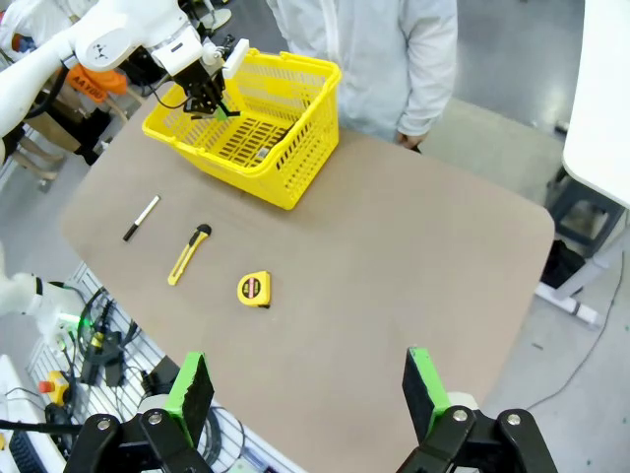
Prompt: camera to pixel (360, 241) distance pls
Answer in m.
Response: 0.630 m.

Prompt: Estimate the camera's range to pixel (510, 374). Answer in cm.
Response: 122.4 cm.

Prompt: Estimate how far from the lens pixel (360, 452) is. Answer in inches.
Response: 19.1 in.

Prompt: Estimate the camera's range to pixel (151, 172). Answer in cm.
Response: 86.1 cm.

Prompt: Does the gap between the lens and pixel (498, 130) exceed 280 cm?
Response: No.

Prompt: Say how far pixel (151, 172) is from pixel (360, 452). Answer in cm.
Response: 80.6 cm.

